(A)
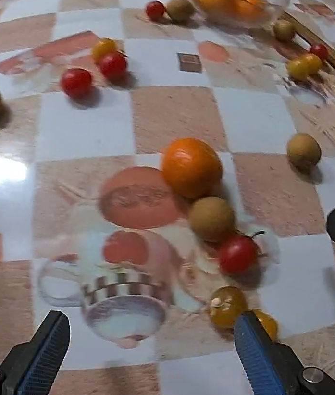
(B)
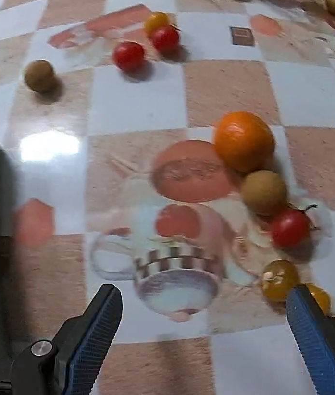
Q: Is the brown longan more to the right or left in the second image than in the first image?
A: right
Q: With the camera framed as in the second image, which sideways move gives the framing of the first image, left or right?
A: right
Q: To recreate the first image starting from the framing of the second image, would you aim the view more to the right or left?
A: right
